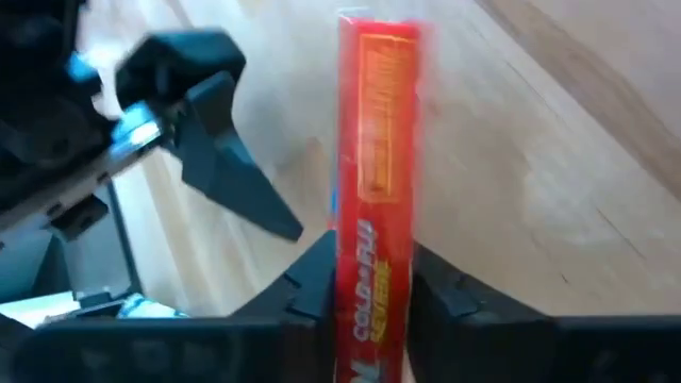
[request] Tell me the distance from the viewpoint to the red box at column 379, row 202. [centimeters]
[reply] The depth is 7.3 cm.
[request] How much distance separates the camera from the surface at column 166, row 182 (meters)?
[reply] The camera is 0.264 m from the surface at column 166, row 182.
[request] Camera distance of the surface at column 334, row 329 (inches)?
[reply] Estimated at 3.0 in.
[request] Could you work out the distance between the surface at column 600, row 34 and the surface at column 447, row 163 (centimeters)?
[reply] That's roughly 6.2 cm.
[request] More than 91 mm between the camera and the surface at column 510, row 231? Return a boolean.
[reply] True
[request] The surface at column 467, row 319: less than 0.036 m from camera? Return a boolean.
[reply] False
